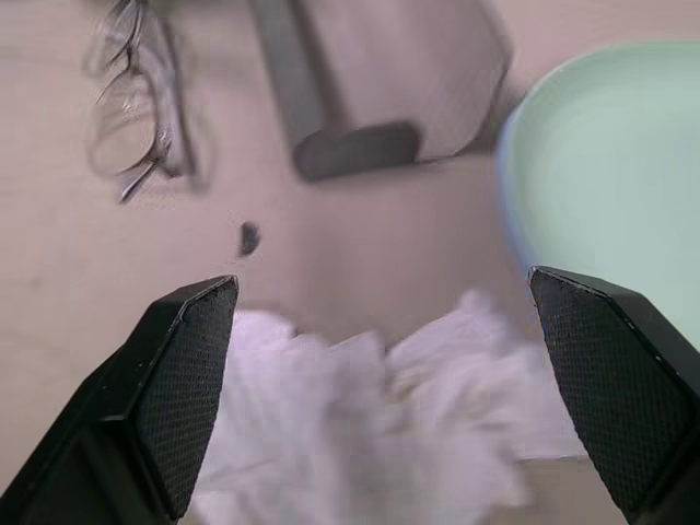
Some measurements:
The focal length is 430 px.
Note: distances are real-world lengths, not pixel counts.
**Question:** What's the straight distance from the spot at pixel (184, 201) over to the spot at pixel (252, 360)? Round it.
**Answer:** 3 in

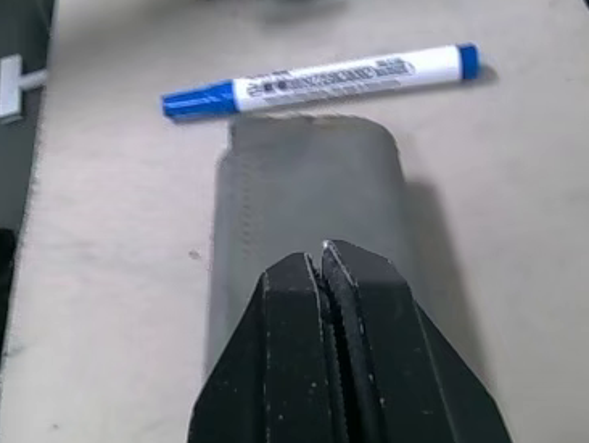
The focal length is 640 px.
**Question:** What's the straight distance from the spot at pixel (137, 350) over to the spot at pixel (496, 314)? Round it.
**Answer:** 4 in

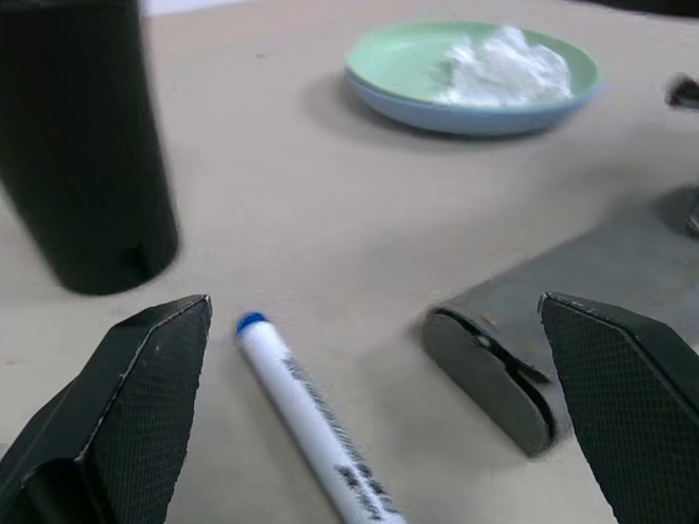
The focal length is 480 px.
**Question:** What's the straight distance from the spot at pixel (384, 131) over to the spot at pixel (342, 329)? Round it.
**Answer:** 7 in

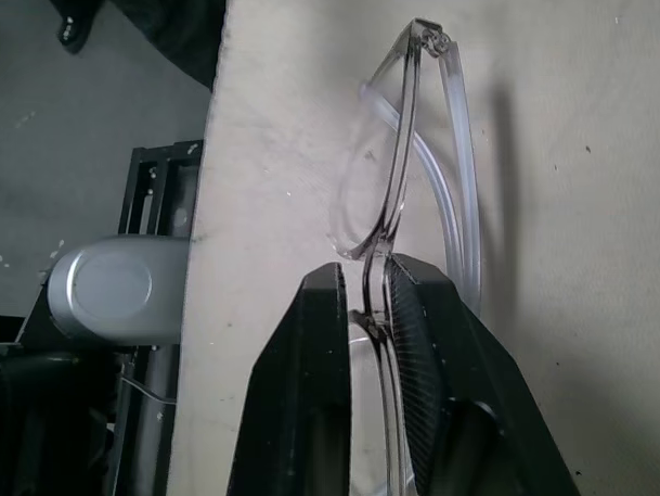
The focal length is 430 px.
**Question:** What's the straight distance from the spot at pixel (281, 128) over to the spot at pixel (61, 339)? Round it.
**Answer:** 12 in

